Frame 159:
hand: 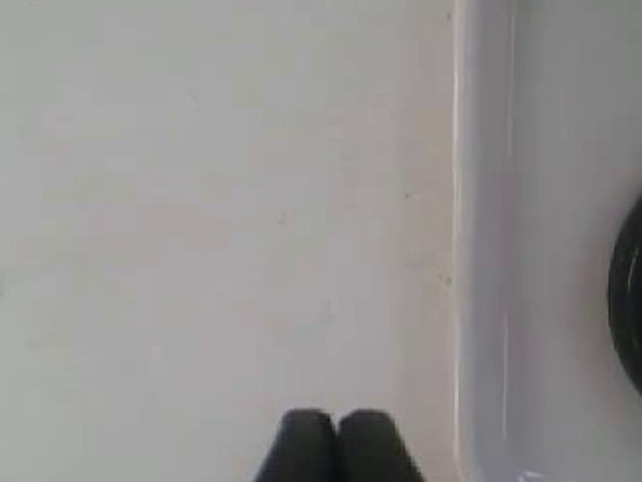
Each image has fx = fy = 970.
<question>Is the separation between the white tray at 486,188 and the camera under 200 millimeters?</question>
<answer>No</answer>
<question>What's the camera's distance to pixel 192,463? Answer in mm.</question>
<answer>Somewhere near 269 millimeters.</answer>
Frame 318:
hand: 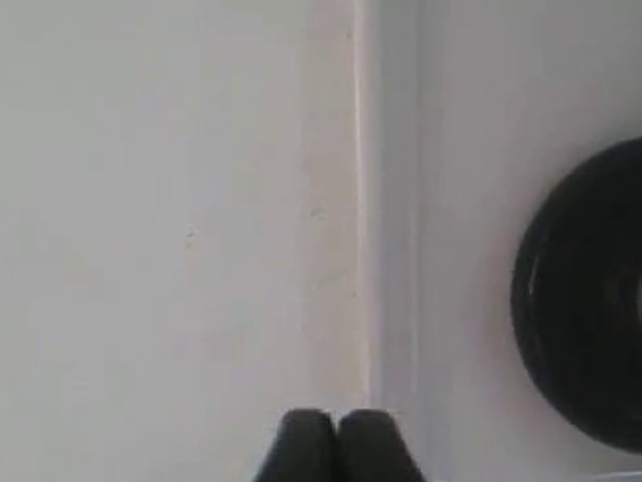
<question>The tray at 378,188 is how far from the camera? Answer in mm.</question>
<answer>Roughly 275 millimeters.</answer>
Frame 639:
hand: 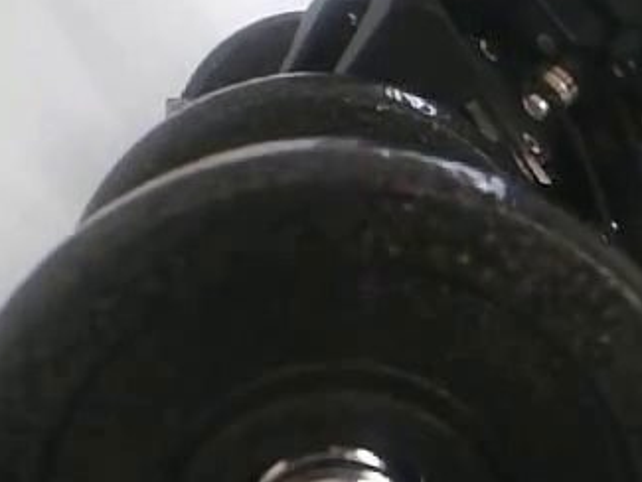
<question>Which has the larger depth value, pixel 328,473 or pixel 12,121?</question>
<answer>Pixel 12,121 is more distant.</answer>
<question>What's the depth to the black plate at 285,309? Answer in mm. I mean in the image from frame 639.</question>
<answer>Approximately 100 millimeters.</answer>
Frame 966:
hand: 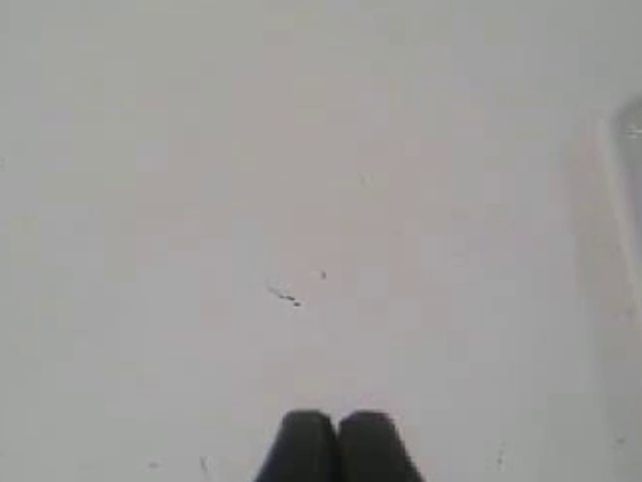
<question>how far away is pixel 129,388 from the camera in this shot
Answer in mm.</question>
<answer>Somewhere near 294 millimeters.</answer>
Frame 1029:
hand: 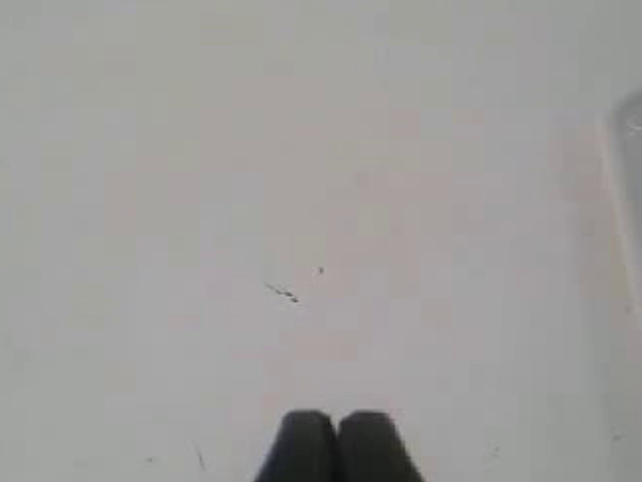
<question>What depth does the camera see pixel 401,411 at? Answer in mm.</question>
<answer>I'd say 279 millimeters.</answer>
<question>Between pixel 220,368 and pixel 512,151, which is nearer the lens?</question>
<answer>Pretty sure it's pixel 220,368.</answer>
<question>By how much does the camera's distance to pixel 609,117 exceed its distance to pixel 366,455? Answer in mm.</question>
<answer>Depth difference is 281 millimeters.</answer>
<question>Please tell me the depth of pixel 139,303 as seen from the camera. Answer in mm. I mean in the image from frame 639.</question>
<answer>I'd say 99 millimeters.</answer>
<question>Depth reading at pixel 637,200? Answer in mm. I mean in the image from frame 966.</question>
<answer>Approximately 344 millimeters.</answer>
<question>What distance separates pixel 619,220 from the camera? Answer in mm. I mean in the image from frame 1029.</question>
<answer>Pixel 619,220 sits about 334 millimeters away.</answer>
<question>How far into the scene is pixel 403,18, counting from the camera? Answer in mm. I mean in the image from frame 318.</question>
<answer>It's 274 millimeters away.</answer>
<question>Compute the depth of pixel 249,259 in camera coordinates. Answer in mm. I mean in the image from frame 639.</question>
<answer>Roughly 98 millimeters from the viewpoint.</answer>
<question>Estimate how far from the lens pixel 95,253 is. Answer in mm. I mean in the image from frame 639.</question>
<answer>99 millimeters from the camera.</answer>
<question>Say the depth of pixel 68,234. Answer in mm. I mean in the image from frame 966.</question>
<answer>It's 354 millimeters away.</answer>
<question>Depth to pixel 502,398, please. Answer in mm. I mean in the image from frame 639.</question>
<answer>It's roughly 103 millimeters from the lens.</answer>
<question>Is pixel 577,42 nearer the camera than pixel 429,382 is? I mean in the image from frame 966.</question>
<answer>No</answer>
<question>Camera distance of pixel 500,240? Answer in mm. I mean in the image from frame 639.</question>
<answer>Roughly 98 millimeters from the viewpoint.</answer>
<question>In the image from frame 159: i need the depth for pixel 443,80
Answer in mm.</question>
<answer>Somewhere near 271 millimeters.</answer>
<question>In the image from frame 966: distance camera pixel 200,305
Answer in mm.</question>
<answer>About 320 millimeters from the camera.</answer>
